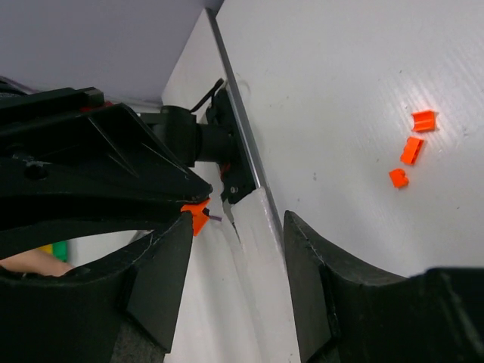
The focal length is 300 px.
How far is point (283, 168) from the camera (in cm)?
40.9
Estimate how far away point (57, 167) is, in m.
0.141
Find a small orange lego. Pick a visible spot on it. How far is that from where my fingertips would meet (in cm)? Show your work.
Where the fingertips would meet: pixel (237, 216), depth ≈ 14.9 cm
Small orange lego: pixel (412, 147), depth ≈ 26.1 cm
Forward = object depth − fingertip depth = 26.1 − 14.9 = 11.2 cm
Right of the fingertips ≈ 15.1 cm
Down from the fingertips ≈ -4.7 cm
Distance = √(forward² + right² + down²) = √(11.2² + 15.1² + (-4.7)²) = 19.4 cm
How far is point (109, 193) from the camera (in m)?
0.145
